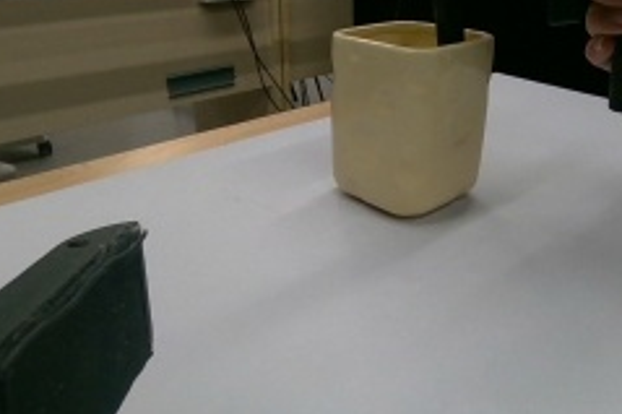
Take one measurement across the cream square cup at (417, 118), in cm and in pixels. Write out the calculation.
Real span ≈ 9.9 cm
Edges: (331, 115), (484, 121)
Span in pixels = √((484 - 331)² + (121 - 115)²) = 153 px
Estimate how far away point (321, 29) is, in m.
1.755
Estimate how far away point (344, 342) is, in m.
0.262
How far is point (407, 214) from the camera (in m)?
0.361
